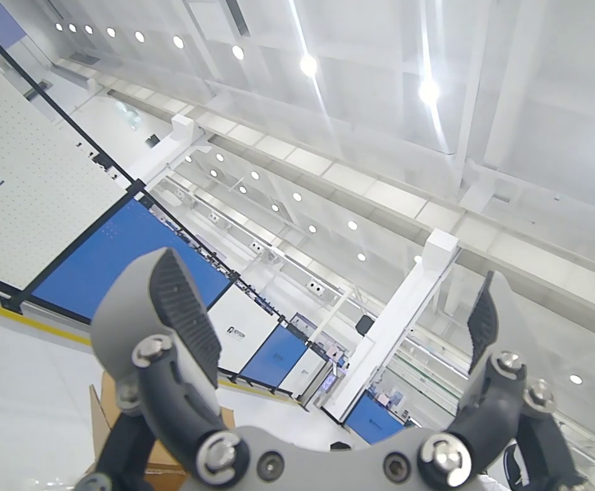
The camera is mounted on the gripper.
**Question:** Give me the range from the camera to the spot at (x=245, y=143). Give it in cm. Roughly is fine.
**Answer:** I'd say 1225 cm.

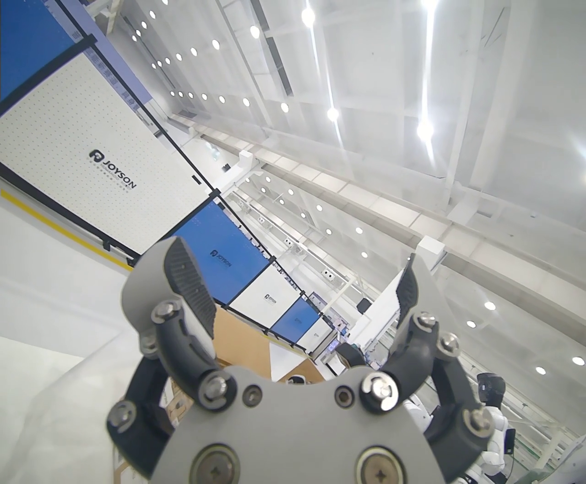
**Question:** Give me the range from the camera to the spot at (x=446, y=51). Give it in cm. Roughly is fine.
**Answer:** I'd say 553 cm.

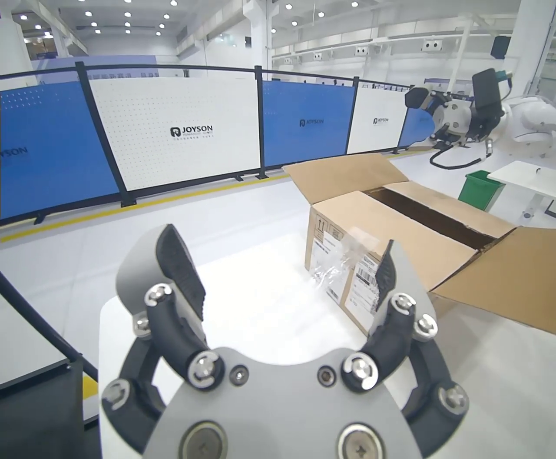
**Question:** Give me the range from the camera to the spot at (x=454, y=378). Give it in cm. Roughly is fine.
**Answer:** I'd say 29 cm.

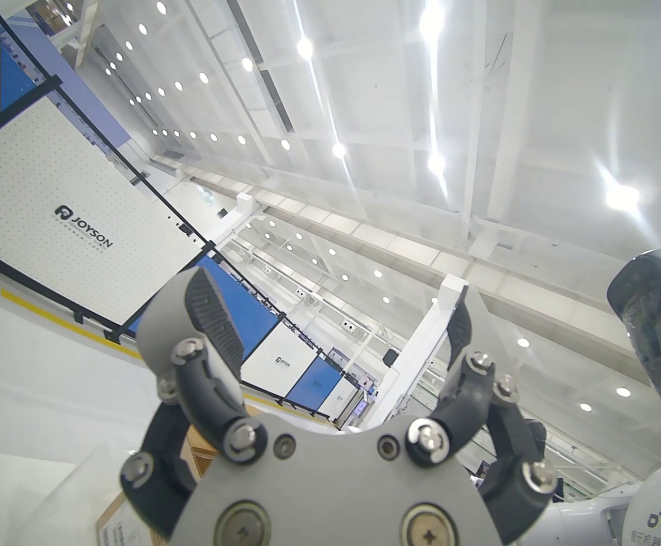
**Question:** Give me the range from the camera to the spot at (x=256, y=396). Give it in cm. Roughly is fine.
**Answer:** I'd say 363 cm.

